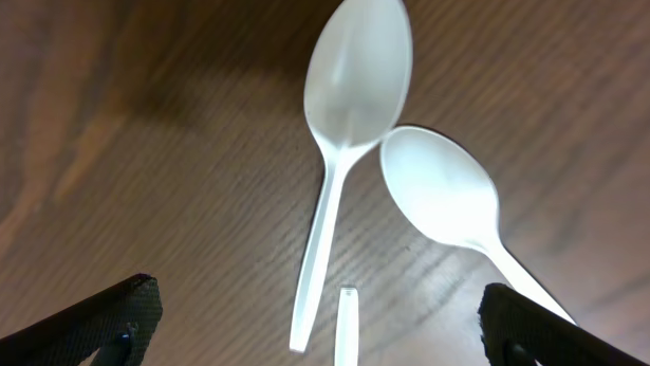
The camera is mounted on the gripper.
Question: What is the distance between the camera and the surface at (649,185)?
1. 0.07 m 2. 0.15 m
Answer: 2.

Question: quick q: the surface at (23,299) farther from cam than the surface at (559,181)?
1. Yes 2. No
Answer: 1.

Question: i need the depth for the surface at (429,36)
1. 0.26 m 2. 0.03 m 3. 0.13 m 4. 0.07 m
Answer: 3.

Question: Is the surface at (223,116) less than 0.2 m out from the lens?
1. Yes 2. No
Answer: 1.

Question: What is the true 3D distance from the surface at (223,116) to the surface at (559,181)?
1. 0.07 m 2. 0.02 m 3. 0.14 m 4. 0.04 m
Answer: 3.

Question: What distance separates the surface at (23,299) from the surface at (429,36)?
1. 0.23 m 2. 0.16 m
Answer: 1.

